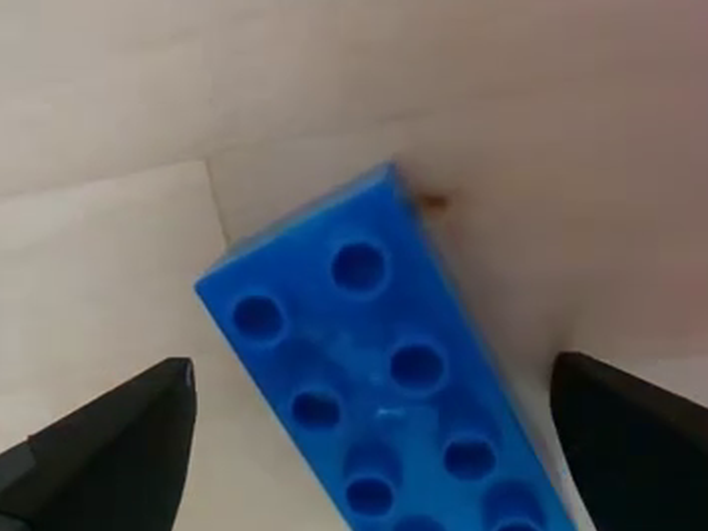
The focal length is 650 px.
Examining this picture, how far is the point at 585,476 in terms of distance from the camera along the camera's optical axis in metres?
0.097

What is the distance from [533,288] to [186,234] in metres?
0.058

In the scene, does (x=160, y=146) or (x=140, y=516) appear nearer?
(x=140, y=516)

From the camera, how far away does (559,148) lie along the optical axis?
99mm

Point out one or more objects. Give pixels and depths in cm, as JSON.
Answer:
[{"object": "blue block", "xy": [387, 414], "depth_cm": 9.7}]

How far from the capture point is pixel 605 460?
0.298 ft

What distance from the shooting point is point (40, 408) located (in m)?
0.122

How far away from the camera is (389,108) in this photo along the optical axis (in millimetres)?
99

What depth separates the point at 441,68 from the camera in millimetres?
97

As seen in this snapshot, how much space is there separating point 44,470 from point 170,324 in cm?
5.0

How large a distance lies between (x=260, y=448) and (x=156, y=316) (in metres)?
0.032

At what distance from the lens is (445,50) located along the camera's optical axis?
0.096 metres

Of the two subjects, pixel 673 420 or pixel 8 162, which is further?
pixel 8 162

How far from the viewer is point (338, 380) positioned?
9.6 centimetres

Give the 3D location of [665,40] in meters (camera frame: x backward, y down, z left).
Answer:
(-0.094, -0.031, -0.043)

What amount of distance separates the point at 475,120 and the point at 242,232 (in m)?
0.041

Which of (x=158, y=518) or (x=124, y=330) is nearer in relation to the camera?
(x=158, y=518)

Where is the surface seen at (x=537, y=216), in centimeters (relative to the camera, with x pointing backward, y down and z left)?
(-10.3, -0.8, -2.8)
